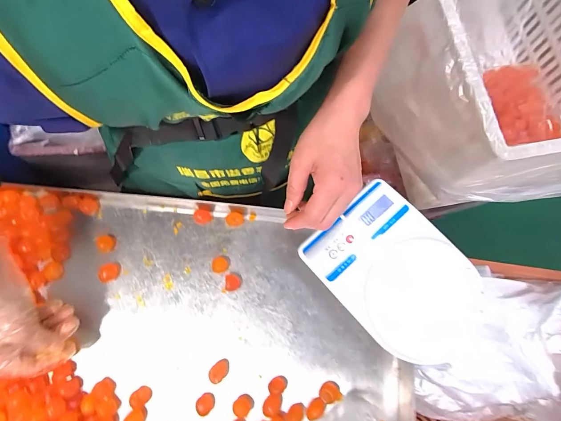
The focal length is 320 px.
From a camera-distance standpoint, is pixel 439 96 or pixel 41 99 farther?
pixel 439 96

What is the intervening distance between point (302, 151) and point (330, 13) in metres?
0.133

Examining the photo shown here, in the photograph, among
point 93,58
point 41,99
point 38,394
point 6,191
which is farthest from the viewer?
point 6,191

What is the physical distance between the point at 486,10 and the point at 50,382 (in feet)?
3.531

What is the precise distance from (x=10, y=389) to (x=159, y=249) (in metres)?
0.260

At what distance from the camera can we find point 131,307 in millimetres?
462

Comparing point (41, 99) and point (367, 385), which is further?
point (367, 385)

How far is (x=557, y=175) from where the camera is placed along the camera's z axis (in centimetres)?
42.3

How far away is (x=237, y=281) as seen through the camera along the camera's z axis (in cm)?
45.5

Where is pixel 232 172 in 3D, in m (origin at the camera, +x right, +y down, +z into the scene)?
(-0.061, -0.047, 0.396)

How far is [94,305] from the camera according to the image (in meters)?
0.463

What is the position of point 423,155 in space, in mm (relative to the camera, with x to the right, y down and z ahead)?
(229, -87, 503)

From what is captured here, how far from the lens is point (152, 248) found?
47.9cm

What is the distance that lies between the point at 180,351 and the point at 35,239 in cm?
27.6

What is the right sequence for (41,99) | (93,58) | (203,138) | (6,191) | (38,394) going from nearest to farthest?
(93,58) → (41,99) → (203,138) → (38,394) → (6,191)

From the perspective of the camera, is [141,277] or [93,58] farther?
[141,277]

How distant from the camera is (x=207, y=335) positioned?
0.450 metres

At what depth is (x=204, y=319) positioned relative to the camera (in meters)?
0.456

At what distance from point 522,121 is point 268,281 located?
0.529m

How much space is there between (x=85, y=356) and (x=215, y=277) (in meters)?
0.213

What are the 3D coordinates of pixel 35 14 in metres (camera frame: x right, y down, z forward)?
(-0.121, -0.096, 0.156)

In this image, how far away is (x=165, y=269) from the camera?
472 mm

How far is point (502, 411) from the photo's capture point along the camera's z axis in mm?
609
